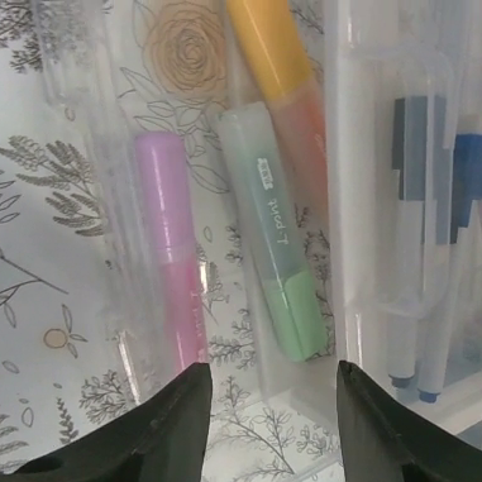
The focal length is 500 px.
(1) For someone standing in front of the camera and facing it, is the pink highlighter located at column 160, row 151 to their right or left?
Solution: Right
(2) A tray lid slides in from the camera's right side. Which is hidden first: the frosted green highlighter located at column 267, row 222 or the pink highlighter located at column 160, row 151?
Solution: The frosted green highlighter
